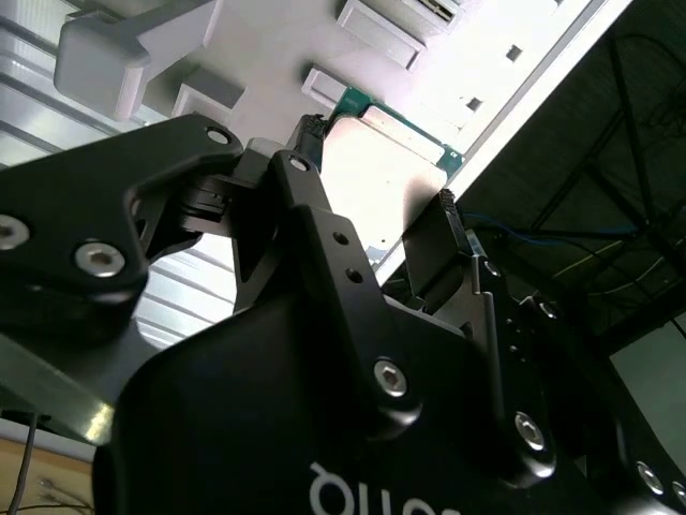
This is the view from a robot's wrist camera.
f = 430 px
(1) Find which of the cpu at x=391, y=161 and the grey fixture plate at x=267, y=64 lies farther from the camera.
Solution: It would be the grey fixture plate.
